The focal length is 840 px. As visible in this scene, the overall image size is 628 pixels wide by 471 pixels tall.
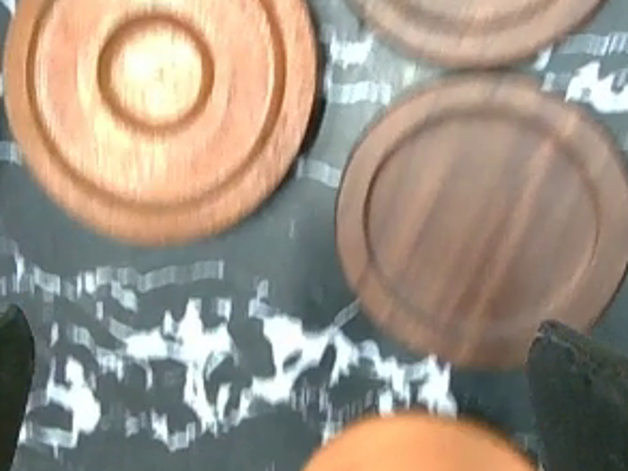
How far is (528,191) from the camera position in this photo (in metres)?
0.253

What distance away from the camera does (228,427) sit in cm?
29.1

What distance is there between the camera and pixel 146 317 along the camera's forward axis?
29.3cm

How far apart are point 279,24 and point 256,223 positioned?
2.57 inches

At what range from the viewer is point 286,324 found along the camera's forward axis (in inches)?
11.10

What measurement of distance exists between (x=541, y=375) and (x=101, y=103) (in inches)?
7.30

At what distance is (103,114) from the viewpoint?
0.276m

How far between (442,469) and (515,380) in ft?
0.120

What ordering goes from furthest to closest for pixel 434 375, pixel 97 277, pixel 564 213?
pixel 97 277 → pixel 434 375 → pixel 564 213

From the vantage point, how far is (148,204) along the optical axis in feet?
0.911

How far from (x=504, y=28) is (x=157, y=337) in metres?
0.153

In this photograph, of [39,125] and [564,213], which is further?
[39,125]

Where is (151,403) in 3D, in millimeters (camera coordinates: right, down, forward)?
(-58, 60, 297)

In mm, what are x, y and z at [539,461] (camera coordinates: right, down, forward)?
(71, 71, 267)

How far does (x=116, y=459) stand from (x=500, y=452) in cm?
13.6

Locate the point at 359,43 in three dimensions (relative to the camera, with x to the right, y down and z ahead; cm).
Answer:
(1.4, -6.0, 26.6)

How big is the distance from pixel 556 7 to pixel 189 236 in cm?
13.3

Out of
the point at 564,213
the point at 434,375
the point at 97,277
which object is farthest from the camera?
the point at 97,277

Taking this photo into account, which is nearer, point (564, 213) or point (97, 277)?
point (564, 213)

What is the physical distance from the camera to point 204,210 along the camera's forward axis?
0.898ft

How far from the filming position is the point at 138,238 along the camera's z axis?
0.290 meters

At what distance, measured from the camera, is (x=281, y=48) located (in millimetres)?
261
